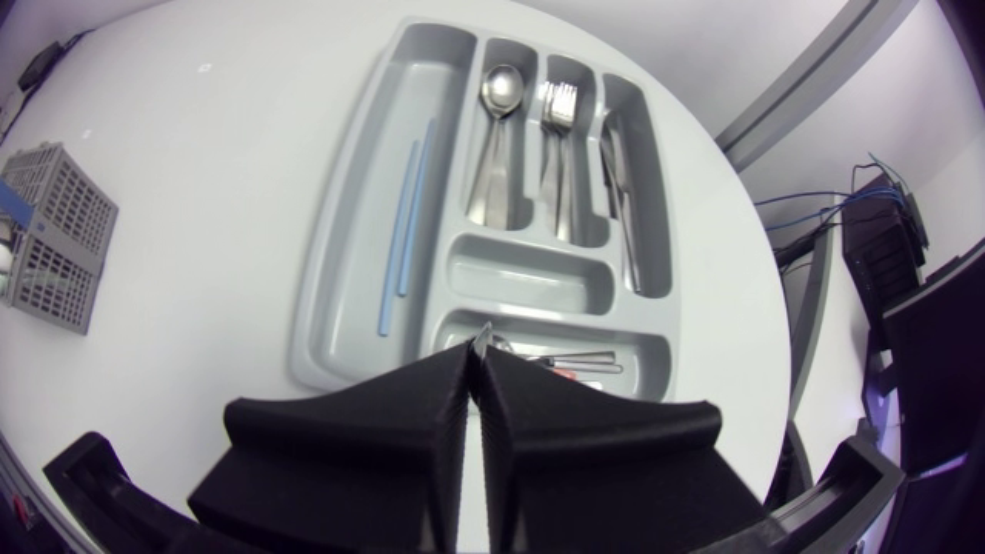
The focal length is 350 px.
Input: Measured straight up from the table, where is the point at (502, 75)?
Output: Its height is 2.7 cm.
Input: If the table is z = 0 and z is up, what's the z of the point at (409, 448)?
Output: Its height is 21.3 cm.
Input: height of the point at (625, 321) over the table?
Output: Its height is 3.8 cm.
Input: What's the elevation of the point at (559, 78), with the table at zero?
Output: Its height is 3.1 cm.
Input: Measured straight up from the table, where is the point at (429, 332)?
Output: Its height is 3.8 cm.
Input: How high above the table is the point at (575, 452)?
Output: It's 21.6 cm up.
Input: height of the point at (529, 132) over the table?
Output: It's 2.4 cm up.
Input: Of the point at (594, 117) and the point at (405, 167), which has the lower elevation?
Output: It's the point at (405, 167).
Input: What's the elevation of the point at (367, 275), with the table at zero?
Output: Its height is 0.0 cm.
